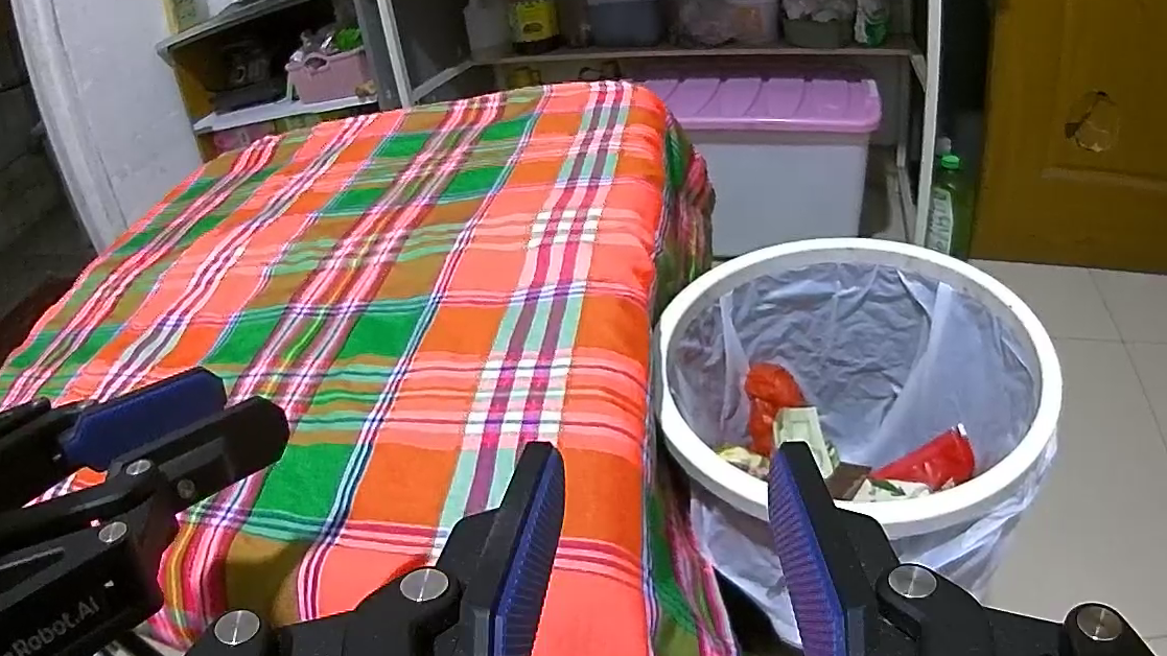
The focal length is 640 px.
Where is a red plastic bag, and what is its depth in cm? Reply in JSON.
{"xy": [772, 390], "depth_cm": 45.9}
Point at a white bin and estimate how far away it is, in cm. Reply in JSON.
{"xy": [935, 347], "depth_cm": 42.7}
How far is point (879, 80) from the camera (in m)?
1.332
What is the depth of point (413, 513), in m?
0.232
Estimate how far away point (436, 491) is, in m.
0.241
